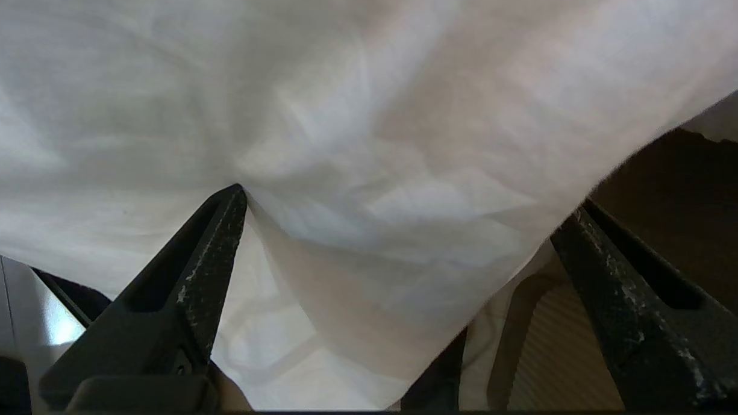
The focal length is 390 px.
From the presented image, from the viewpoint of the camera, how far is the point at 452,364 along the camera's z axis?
583 millimetres

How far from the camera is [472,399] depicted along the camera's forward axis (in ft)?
1.940

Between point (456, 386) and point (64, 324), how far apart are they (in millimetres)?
503

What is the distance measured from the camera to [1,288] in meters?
0.364

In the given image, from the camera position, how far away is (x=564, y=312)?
44.1 cm

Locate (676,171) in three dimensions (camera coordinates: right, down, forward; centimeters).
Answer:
(46.6, -5.5, 58.3)

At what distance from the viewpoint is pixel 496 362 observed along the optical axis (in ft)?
1.921

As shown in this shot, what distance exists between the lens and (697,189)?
1.900 feet

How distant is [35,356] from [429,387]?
47.6 cm

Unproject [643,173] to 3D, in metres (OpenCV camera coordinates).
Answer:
(0.420, -0.052, 0.588)

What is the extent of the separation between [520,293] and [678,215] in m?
0.271

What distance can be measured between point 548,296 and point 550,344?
2.55 inches

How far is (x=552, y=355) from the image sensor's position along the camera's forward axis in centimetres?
43.7

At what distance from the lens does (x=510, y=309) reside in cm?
58.7

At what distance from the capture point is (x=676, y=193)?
58.5 cm

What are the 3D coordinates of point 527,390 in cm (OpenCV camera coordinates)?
(19.3, 22.3, 46.9)
